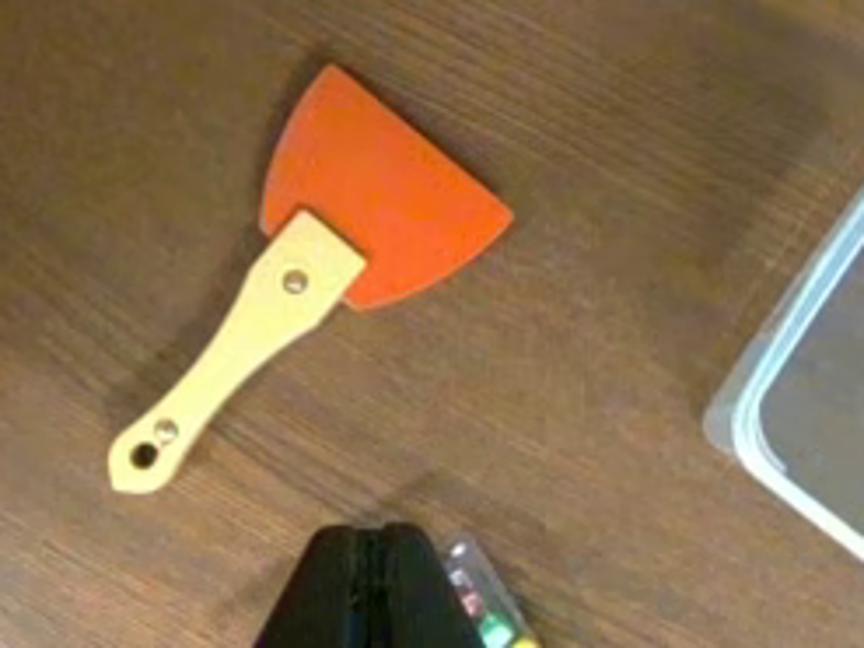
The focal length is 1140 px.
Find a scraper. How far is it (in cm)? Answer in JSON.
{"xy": [383, 215], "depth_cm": 45.8}
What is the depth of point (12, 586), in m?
0.446
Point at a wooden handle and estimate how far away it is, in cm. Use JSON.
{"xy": [302, 271], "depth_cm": 45.0}
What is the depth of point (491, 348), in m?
0.456
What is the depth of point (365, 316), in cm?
46.1
